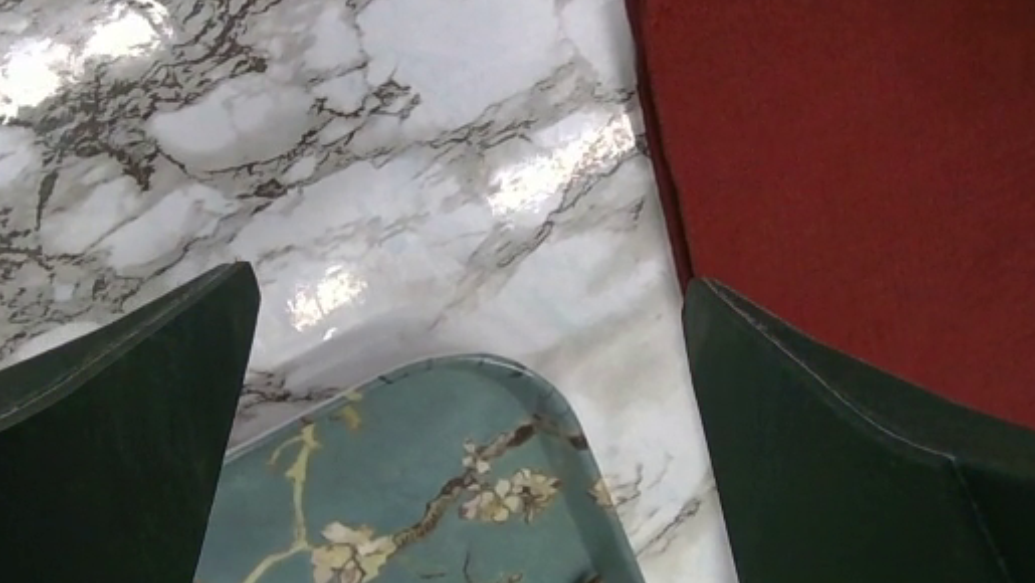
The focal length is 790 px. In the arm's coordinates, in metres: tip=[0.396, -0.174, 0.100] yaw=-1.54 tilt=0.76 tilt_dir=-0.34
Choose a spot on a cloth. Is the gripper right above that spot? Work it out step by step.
Cloth: at (885, 57)
Going straight down, the gripper lands at: (382, 216)
Offset right in the image ~ 0.170 m
Offset up in the image ~ 0.044 m
Image right, in the arm's axes = (cos(yaw), sin(yaw)) = (cos(-1.54), sin(-1.54)) = (0.031, -1.000)
Image up, in the arm's axes = (-sin(yaw), cos(yaw)) = (1.000, 0.031)
Move = offset right * image right + offset up * image up = 0.170 * (0.031, -1.000) + 0.044 * (1.000, 0.031) = (0.049, -0.169) m
New position = tip + move = (0.396, -0.174) + (0.049, -0.169) = (0.445, -0.343) m
Length of the move = sqrt(0.049**2 + (-0.169)**2) = 0.176 m
Lined up (within 0.02 m)? 0.176 >= 0.02, so no
